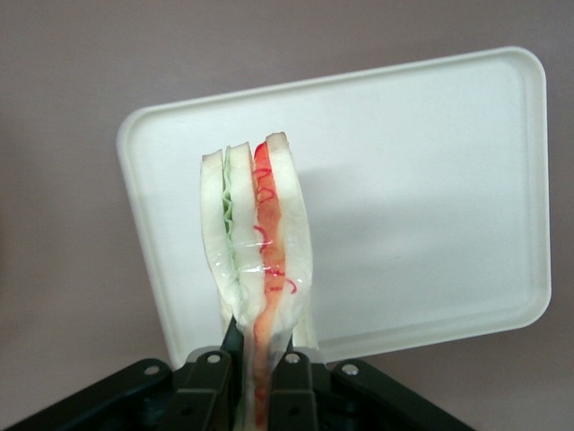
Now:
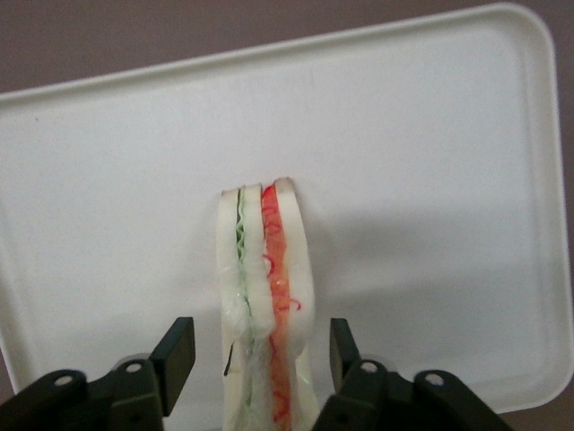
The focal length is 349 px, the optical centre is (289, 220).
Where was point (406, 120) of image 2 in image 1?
[442, 126]
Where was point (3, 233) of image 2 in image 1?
[154, 203]
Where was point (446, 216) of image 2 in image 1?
[466, 194]
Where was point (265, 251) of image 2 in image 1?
moved
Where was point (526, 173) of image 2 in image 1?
[523, 165]
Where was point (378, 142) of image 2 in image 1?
[422, 141]
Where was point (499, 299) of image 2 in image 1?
[500, 253]
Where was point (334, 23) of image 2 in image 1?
[394, 57]
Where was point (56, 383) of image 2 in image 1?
on the gripper
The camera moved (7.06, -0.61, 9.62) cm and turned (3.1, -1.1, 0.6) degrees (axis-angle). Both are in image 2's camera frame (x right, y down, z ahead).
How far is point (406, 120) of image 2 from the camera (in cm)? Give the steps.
Match in image 1: (442, 126)
Lens distortion: small
Without the rotation = (442, 126) rotated by (-3.1, 1.1, -0.6) degrees = (447, 144)
Disparity in x = 447 - 406 = 41 px
Pixels from centre = 447 - 289 = 158 px
Depth = (focal length × move right - pixels from centre × move ahead) / disparity = (349 × 7.06 - 158 × 9.62) / 41 = (2463.94 - 1519.96) / 41 = 943.98 / 41 = 23.0 cm
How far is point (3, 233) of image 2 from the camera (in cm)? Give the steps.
Match in image 1: (154, 203)
Lens distortion: small
Without the rotation = (154, 203) rotated by (-3.1, 1.1, -0.6) degrees = (162, 223)
Disparity in x = 162 - 3 = 159 px
Pixels from centre = 162 - 289 = -127 px
Depth = (focal length × move right - pixels from centre × move ahead) / disparity = (349 × 7.06 - (-127) × 9.62) / 159 = (2463.94 - (-1221.74)) / 159 = 3685.68 / 159 = 23.2 cm
